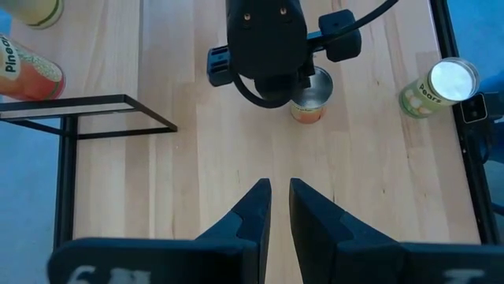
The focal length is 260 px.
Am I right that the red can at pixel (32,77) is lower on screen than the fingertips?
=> no
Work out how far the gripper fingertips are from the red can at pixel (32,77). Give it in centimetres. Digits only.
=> 36.4
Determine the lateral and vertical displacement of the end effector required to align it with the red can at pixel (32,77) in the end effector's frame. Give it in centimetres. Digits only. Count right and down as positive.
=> [-28.6, -2.7]
